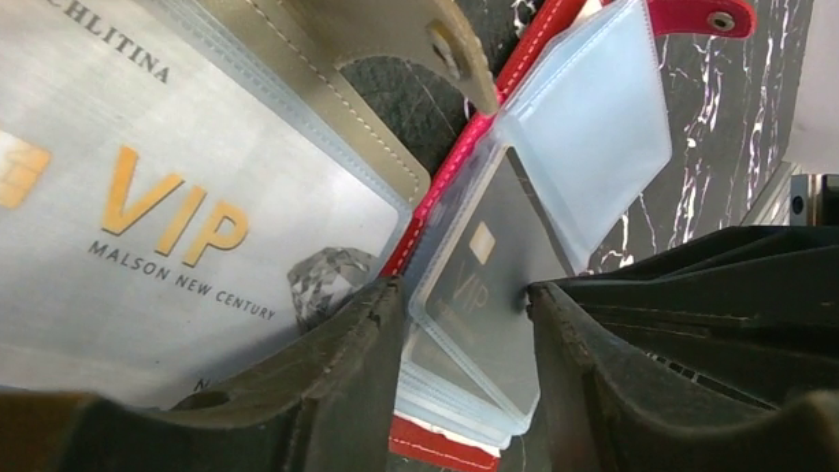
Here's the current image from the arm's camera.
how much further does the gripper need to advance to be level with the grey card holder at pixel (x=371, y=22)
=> 0.9 cm
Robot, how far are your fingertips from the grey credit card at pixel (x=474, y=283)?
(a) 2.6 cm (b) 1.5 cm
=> b
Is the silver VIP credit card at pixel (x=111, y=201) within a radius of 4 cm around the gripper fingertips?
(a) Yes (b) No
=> b
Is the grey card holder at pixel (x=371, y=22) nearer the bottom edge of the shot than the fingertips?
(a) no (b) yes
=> a
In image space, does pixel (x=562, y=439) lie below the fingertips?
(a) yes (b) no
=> a
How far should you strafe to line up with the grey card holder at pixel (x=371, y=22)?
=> 1.5 cm left
